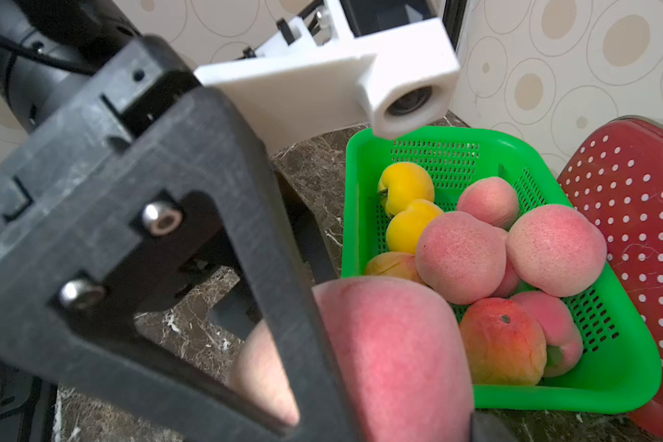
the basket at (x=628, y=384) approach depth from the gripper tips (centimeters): 12.9
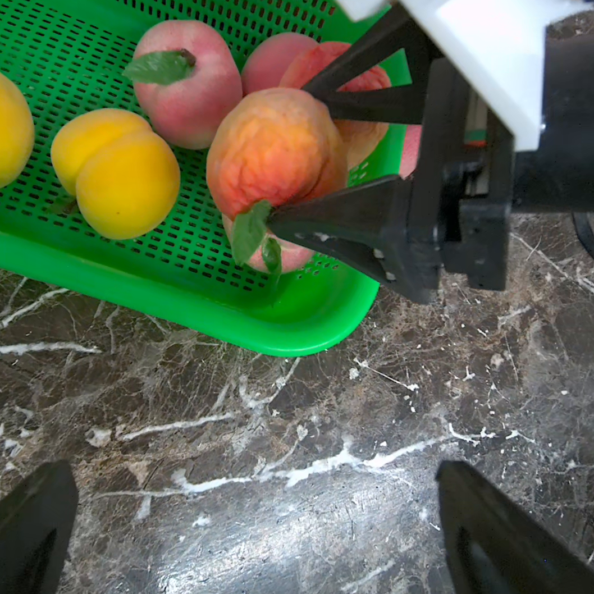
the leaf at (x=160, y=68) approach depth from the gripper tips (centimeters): 21.5
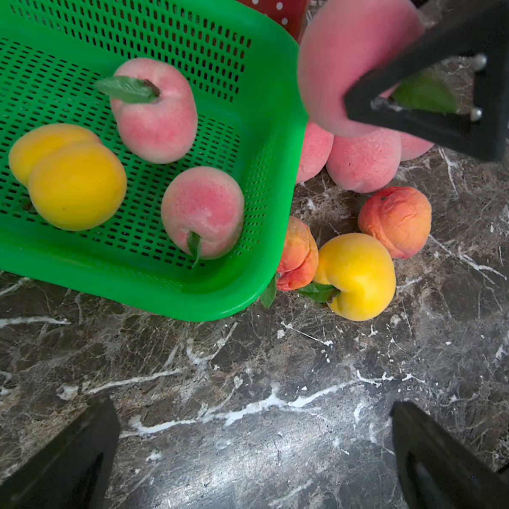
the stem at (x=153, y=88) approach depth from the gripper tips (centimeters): 21.5
